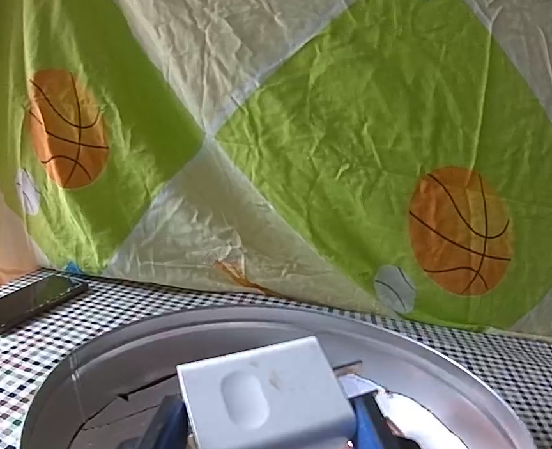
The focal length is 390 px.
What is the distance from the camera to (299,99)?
431 millimetres

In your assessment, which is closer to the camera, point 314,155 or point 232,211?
point 314,155

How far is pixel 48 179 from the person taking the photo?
45.8cm

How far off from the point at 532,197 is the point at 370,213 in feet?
0.721

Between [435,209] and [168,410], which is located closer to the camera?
[168,410]

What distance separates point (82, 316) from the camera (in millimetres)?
383

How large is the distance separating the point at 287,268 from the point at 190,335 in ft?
0.750

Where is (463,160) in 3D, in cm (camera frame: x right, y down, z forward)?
(22.0, -8.5, 42.4)

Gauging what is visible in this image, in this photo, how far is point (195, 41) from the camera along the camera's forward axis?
42.7 centimetres

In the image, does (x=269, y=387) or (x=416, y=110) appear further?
(x=416, y=110)

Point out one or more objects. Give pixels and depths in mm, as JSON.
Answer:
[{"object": "grey power adapter", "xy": [262, 411], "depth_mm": 100}, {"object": "round metal tray", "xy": [483, 399], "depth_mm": 209}]

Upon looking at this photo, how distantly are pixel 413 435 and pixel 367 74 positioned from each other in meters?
0.366

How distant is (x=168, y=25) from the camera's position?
425mm

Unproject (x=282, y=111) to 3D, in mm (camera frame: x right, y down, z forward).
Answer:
(8, -130, 435)

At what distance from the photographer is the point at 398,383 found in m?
0.276

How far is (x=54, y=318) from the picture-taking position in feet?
1.210

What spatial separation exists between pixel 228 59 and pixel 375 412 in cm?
42.0

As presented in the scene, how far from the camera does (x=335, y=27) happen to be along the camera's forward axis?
410 millimetres
